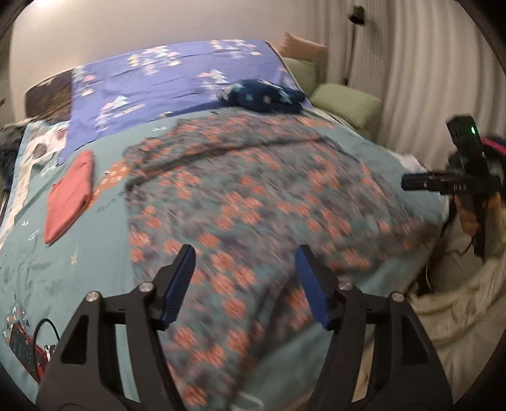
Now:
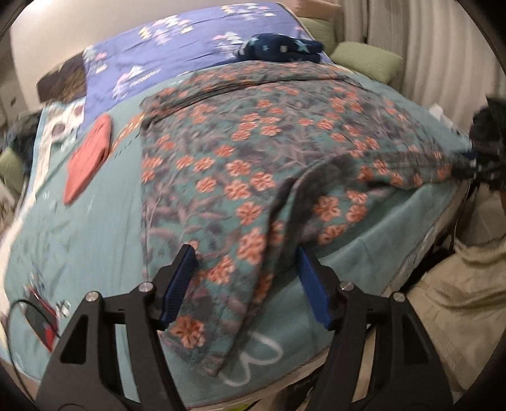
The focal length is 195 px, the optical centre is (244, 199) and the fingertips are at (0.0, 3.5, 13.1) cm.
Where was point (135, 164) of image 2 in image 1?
[121, 233]
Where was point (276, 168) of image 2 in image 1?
[256, 263]
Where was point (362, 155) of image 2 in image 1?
[334, 250]
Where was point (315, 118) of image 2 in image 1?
[294, 202]
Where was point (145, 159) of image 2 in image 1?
[132, 233]
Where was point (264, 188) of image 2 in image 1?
[246, 285]
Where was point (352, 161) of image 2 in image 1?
[324, 257]
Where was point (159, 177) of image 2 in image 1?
[148, 260]
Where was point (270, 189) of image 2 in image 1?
[251, 286]
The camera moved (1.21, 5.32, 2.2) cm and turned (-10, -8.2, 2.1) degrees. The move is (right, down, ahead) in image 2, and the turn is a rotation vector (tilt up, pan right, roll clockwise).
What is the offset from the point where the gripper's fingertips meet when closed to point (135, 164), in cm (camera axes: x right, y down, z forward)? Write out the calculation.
In image 1: (121, 233)
Lens distortion: too large to triangulate
Estimated depth ~ 21.8 cm
Right of the camera ~ -13.9 cm
Down from the camera ~ -4.5 cm
Offset = (right, down, depth) - fingertips = (-13.9, -4.5, 21.8) - (0.0, 3.5, 13.1) = (-13.9, -8.0, 8.7) cm
Between the fingers? no
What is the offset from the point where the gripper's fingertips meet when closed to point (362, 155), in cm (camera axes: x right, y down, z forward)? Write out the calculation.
In image 1: (334, 250)
Lens distortion: too large to triangulate
Estimated depth ~ 13.9 cm
Right of the camera ~ 9.9 cm
Down from the camera ~ -3.7 cm
Offset = (right, down, depth) - fingertips = (9.9, -3.7, 13.9) - (0.0, 3.5, 13.1) = (9.9, -7.2, 0.8) cm
Between the fingers? no
